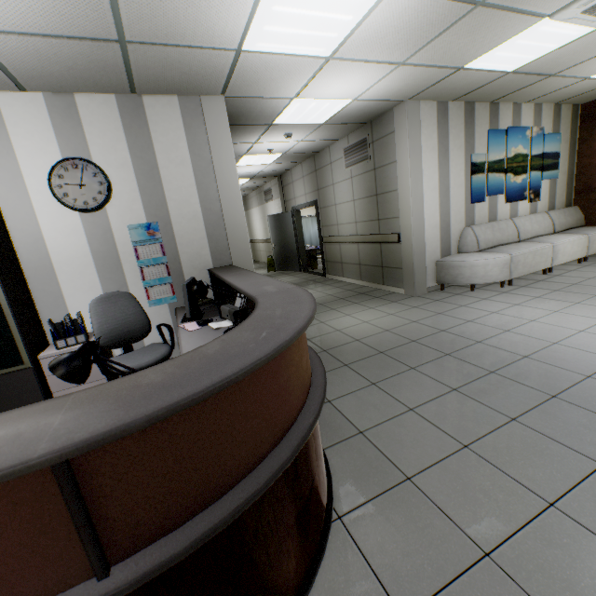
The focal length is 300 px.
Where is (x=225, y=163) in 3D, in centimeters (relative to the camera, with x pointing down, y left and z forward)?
(-176, 94, 390)

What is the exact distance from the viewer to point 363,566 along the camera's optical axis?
1.42 meters

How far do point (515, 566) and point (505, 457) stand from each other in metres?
0.68

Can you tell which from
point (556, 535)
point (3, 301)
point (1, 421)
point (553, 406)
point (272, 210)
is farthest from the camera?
point (272, 210)

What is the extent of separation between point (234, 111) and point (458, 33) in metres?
2.83

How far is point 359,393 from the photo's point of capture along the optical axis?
2.80 meters

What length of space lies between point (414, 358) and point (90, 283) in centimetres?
387

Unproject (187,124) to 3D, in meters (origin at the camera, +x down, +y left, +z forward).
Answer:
(-2.14, 1.36, 3.68)

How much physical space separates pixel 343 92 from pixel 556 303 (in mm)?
4270

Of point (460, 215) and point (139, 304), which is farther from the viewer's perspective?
point (460, 215)

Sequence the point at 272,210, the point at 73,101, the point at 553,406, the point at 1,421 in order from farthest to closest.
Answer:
the point at 272,210 > the point at 73,101 > the point at 553,406 > the point at 1,421

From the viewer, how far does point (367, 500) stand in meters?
1.75

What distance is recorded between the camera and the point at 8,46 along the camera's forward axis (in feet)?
7.76

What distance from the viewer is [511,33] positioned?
3.27 meters

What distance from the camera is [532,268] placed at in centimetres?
548

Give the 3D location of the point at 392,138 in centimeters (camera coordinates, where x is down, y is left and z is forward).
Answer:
(-283, -168, 528)

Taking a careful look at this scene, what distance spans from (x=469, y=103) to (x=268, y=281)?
18.5ft

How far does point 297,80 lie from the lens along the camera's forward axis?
143 inches

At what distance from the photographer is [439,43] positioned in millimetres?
3244

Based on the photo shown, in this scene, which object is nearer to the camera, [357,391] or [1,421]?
[1,421]

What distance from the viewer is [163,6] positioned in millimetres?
2189

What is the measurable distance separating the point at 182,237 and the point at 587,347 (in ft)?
15.4

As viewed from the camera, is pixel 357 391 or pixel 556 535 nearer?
pixel 556 535
